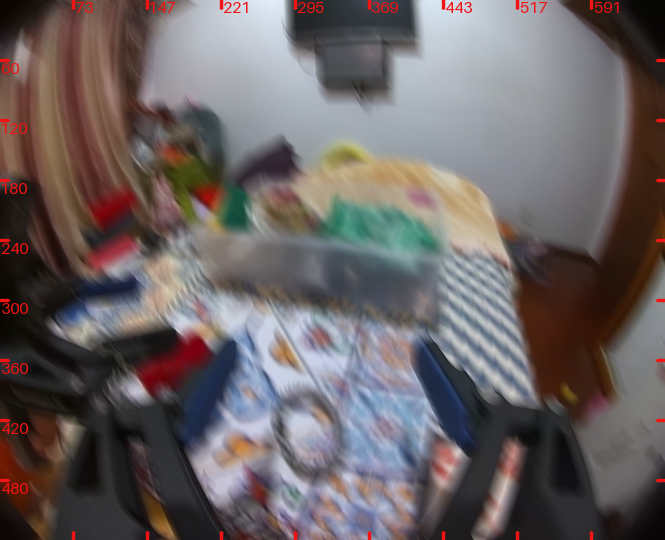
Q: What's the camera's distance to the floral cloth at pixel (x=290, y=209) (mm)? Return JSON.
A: {"estimate_mm": 218}
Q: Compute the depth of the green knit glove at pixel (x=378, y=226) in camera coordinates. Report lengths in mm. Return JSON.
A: {"estimate_mm": 226}
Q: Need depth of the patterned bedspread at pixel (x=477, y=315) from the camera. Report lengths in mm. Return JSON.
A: {"estimate_mm": 224}
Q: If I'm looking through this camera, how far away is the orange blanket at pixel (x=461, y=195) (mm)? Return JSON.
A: {"estimate_mm": 718}
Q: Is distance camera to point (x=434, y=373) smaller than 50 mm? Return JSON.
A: {"estimate": false}
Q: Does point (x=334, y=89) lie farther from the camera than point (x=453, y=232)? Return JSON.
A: {"estimate": true}
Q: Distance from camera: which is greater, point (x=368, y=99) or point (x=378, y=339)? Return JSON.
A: {"estimate": "point (x=368, y=99)"}
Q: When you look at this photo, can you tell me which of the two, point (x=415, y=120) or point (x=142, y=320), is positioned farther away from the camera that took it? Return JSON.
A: {"estimate": "point (x=415, y=120)"}
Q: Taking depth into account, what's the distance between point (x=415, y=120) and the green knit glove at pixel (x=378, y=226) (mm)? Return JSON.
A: {"estimate_mm": 1421}
